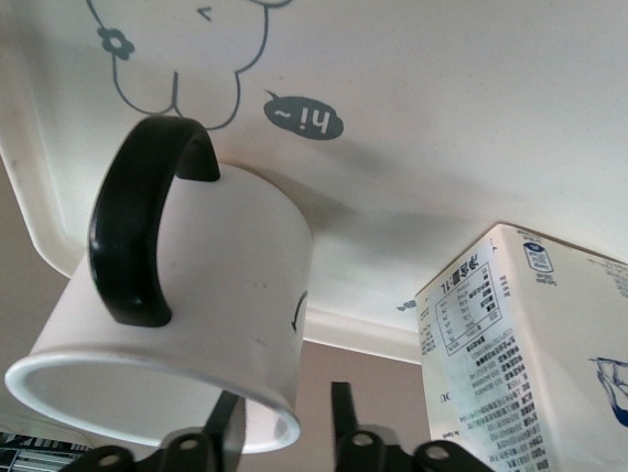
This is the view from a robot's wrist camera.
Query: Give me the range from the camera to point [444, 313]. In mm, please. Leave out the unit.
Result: 197
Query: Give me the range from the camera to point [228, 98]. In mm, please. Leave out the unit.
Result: 146
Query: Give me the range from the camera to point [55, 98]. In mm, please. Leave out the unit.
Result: 150
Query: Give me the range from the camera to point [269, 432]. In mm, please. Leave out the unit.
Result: 158
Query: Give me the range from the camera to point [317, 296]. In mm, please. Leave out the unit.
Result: 236
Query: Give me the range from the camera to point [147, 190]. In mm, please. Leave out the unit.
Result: 100
